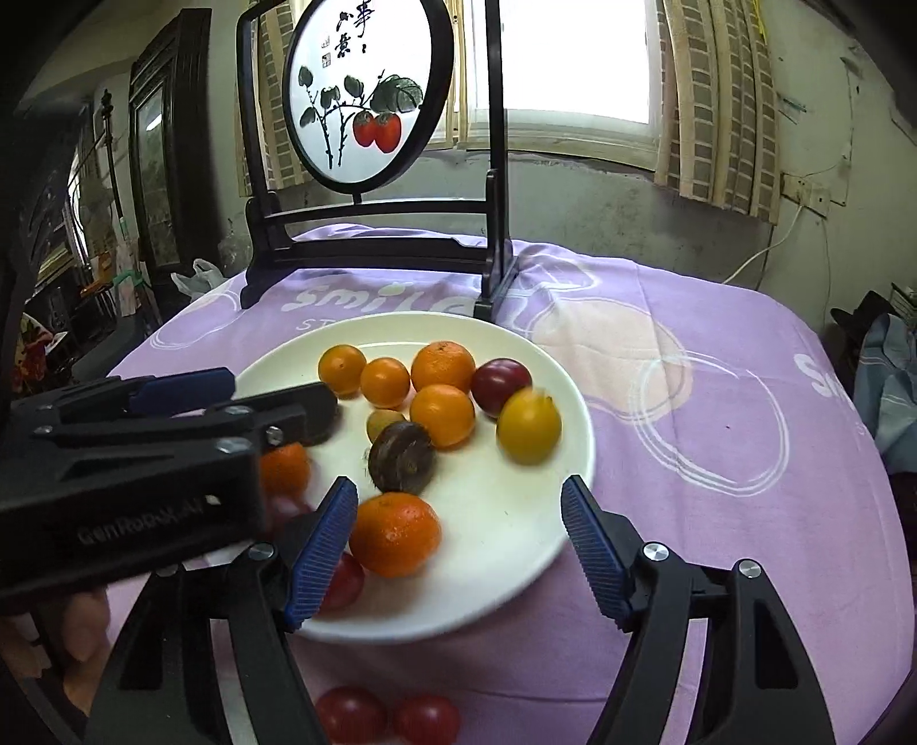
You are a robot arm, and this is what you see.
Q1. Zoomed in at the top of this image and scrolling down, which of the yellow-brown round fruit at [530, 417] or the black-framed round painting comes into view first? Answer in JSON.
A1. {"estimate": "the black-framed round painting"}

Q2. Trimming the picture from its right side, which would disappear sooner: the black-framed round painting or the yellow-brown round fruit at [530, 417]? Answer in JSON.
A2. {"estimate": "the yellow-brown round fruit"}

Q3. Sweeping your eyes across the image from left to right, which do you reach first, the black-framed round painting or the yellow-brown round fruit at [530, 417]? Answer in JSON.
A3. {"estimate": "the black-framed round painting"}

